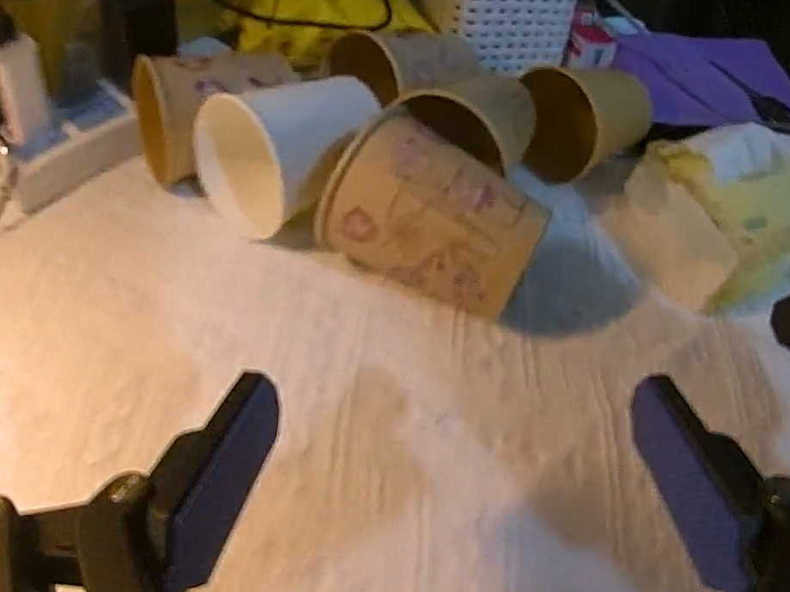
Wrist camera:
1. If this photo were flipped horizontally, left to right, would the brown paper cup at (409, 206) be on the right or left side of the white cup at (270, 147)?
Left.
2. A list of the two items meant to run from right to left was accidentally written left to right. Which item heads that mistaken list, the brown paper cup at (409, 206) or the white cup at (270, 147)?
The white cup.
